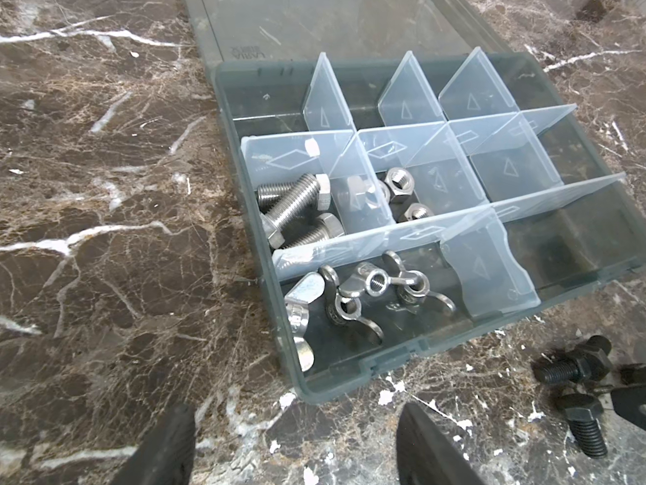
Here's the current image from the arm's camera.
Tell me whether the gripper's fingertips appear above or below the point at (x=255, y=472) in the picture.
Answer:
above
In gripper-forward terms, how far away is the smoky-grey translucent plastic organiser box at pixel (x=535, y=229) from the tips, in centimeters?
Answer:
20.0 cm
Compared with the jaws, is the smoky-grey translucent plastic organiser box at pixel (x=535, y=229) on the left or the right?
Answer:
right
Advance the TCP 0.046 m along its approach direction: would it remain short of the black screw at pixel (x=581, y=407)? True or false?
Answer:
true
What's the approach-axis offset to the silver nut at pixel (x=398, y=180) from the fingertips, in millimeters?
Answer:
196 mm
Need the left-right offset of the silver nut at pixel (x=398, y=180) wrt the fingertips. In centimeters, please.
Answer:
8.4 cm right
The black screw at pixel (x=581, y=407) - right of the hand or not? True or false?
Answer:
true
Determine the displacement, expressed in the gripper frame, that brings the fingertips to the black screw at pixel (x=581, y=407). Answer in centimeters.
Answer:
18.9 cm right; 10.4 cm down; 8.3 cm forward
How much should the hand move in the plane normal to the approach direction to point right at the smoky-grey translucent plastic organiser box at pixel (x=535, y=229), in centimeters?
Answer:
21.4 cm right; 4.0 cm down
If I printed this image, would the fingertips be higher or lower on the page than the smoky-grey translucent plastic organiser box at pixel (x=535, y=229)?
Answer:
lower
